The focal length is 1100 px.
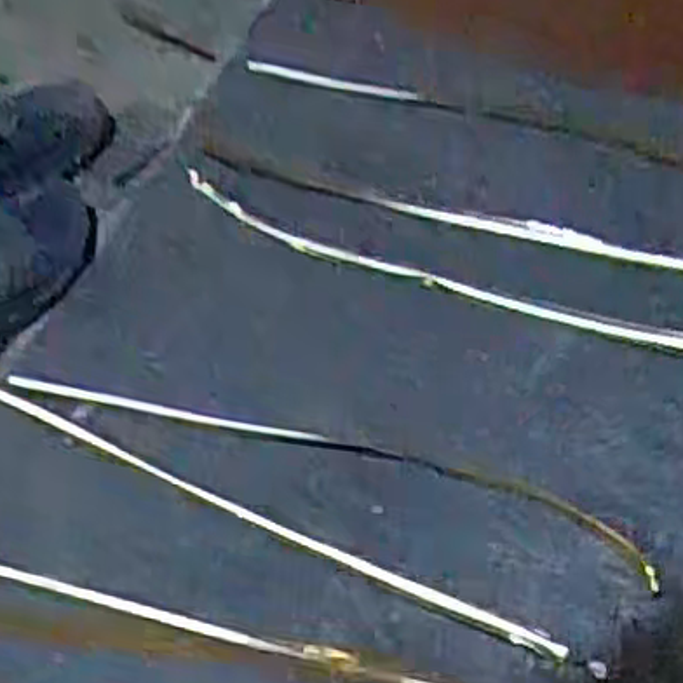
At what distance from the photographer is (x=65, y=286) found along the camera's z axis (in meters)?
0.846

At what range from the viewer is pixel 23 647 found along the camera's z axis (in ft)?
2.190

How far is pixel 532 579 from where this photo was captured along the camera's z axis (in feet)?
2.121

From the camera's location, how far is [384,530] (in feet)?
2.267

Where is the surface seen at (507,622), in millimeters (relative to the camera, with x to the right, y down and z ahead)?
(97, 164, 623)

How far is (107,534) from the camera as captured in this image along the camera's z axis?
720 millimetres

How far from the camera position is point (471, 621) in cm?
62.9

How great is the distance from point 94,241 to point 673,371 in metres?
0.422

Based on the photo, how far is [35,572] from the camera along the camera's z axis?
70.5 centimetres

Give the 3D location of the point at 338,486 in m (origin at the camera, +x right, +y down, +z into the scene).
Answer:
(-0.002, 0.094, 0.710)

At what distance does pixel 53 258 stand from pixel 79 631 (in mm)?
294

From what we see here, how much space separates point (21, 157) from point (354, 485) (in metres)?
0.392

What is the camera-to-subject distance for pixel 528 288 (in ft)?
2.716

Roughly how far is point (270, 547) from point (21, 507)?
18.0 centimetres

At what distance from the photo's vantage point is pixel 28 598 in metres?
0.689

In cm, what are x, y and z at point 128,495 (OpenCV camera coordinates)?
(-13.9, 10.2, 73.1)

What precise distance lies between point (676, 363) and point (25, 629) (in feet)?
1.482
